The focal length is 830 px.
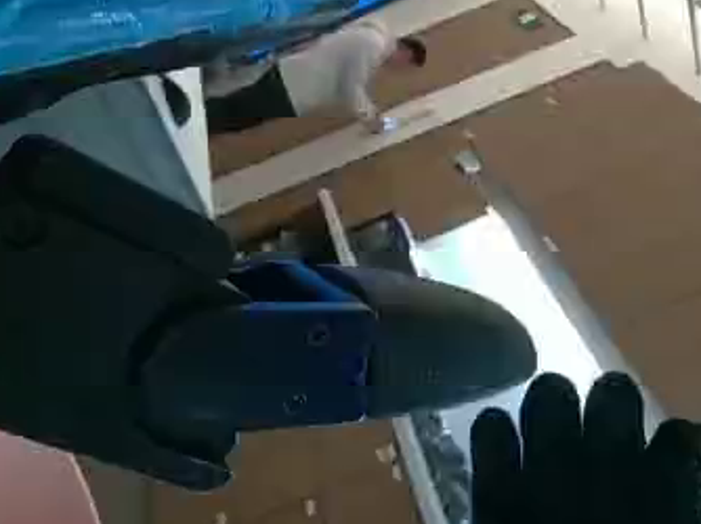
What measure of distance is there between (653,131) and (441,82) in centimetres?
137.5

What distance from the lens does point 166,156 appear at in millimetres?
1048

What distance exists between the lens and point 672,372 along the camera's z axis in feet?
8.320

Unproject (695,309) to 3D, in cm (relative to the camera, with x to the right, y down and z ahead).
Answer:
(112.9, 15.2, 267.7)

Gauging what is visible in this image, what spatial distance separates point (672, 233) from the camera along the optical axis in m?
2.961

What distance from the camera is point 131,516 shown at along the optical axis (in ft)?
8.496

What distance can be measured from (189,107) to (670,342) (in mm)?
1836

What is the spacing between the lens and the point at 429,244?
3457 millimetres

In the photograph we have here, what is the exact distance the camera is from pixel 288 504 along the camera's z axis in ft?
8.551

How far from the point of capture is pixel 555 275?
302.8cm

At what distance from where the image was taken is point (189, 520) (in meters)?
2.673

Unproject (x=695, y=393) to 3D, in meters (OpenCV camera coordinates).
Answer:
(1.026, 0.387, 2.452)

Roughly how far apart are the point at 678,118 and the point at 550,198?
69.5cm

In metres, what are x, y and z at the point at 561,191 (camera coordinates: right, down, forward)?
(0.869, -0.292, 3.357)

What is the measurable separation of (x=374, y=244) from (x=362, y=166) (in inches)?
21.71

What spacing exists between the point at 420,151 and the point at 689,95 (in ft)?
4.133

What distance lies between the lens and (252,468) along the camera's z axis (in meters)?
2.739
